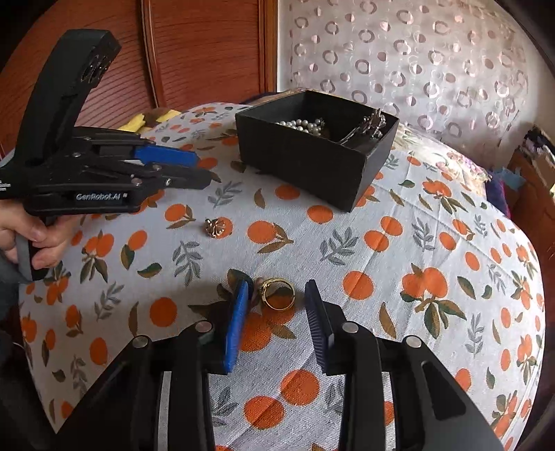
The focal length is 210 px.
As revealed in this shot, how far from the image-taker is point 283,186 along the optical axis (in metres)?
0.19

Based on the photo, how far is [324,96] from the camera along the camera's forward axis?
223 millimetres

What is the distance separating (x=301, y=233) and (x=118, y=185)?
125 millimetres

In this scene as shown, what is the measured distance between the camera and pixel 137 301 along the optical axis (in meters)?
0.12

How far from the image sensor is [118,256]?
0.14 meters

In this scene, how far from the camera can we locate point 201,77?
0.76m

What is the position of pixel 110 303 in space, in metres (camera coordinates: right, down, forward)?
(-0.125, 0.052, 0.119)

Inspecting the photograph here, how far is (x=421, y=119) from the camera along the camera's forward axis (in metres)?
1.37

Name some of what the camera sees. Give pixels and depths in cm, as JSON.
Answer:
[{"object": "small gold flower-shaped trinket", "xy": [213, 227], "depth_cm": 15.9}]

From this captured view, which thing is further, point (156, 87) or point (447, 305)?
point (156, 87)

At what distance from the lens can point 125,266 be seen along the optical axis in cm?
13.9

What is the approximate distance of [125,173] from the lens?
9.7 centimetres

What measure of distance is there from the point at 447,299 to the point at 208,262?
18.2cm

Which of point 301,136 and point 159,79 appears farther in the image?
point 159,79

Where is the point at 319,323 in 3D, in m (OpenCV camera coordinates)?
(0.017, 0.036, 0.080)

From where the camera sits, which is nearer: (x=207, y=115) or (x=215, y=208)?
(x=215, y=208)

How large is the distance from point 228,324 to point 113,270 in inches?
5.20

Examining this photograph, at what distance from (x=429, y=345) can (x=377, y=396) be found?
0.316 feet
